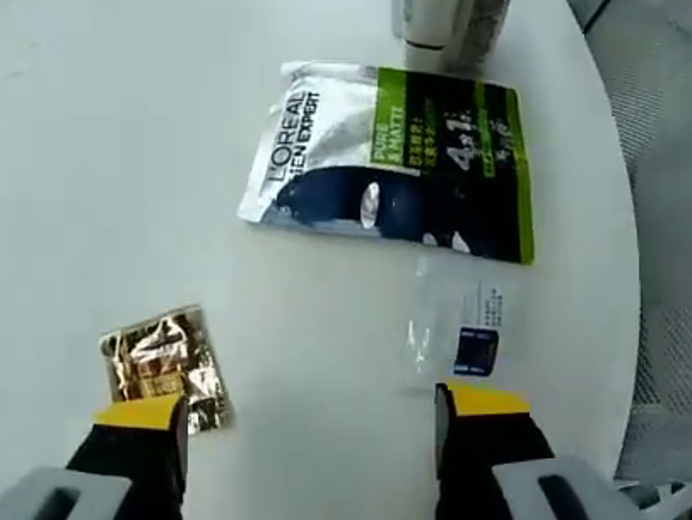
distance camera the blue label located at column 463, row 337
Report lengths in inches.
I'd say 6.5 in.
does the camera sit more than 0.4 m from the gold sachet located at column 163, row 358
No
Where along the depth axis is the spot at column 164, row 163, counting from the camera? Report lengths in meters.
Maybe 0.193 m.
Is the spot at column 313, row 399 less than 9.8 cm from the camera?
No
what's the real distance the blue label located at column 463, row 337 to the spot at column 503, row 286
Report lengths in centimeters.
I'd say 3.4 cm.
